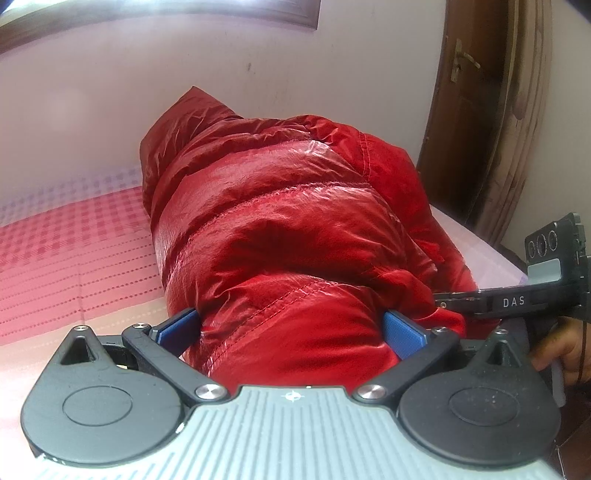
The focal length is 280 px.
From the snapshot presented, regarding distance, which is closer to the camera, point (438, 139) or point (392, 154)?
point (392, 154)

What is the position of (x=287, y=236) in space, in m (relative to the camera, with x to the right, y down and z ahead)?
(-0.003, -0.009, 0.154)

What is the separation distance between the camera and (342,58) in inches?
22.57

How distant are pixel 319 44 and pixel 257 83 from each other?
192 mm

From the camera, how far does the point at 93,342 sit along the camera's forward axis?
75 millimetres

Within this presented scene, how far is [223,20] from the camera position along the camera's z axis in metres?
0.424

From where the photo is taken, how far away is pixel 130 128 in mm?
451

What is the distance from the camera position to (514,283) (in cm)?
36.7

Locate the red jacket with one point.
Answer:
(281, 206)

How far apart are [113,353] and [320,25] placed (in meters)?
0.732

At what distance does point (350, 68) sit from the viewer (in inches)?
23.55

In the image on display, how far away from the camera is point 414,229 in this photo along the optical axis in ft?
0.772

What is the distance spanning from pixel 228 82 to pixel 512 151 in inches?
53.43

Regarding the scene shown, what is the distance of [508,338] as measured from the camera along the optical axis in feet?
0.243

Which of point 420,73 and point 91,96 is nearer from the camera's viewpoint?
point 91,96

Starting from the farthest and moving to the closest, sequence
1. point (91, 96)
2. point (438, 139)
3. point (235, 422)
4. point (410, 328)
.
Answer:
point (438, 139) → point (91, 96) → point (410, 328) → point (235, 422)

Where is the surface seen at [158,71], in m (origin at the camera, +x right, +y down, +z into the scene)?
(-0.274, -0.367, 0.424)

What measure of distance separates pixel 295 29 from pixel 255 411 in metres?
0.712
